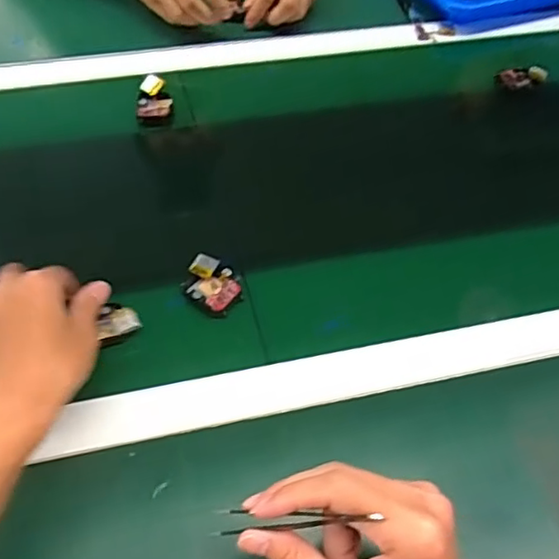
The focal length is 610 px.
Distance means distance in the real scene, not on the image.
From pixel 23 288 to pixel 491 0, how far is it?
690mm

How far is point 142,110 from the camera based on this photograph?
64.2 centimetres

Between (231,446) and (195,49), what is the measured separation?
0.531 metres

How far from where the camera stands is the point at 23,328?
0.382 metres

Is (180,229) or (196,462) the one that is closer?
(196,462)

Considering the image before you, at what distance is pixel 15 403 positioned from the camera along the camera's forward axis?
0.344 m

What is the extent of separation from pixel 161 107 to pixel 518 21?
18.73 inches

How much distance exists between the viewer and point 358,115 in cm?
131.2

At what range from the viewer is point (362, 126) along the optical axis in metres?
1.324

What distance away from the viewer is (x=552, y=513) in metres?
0.415

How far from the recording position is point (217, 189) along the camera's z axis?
136.5 centimetres

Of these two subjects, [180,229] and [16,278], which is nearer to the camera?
[16,278]

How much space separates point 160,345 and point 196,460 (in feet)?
0.383

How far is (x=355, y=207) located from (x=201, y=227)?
13.80 inches

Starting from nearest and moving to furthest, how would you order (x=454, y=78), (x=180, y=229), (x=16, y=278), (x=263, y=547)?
(x=263, y=547)
(x=16, y=278)
(x=454, y=78)
(x=180, y=229)

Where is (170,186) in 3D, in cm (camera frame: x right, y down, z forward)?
(-24.8, -20.8, 137.0)

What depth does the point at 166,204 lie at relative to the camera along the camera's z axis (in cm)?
138.9

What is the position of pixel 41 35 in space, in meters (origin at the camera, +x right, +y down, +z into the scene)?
(-0.311, -0.316, 0.797)

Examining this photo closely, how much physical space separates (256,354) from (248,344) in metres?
0.010

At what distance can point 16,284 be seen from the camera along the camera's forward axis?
1.301 ft

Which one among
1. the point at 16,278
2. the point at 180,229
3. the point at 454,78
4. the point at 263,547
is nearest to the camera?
the point at 263,547

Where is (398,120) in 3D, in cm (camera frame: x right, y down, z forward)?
(24.4, -32.8, 130.5)

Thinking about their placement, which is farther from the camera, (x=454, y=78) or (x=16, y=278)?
(x=454, y=78)
